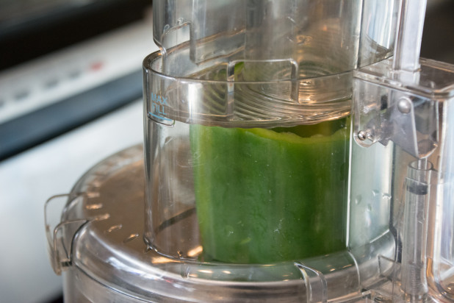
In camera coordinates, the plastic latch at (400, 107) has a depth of 43.5 cm.
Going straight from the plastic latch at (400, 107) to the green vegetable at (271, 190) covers 7.6 cm.
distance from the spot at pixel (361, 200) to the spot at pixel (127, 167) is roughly 17.0 cm
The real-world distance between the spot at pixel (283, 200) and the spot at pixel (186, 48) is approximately 9.4 cm.
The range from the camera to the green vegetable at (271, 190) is 46.6 cm.
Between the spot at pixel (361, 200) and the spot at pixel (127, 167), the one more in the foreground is the spot at pixel (361, 200).
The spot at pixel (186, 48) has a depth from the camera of 49.3 cm.
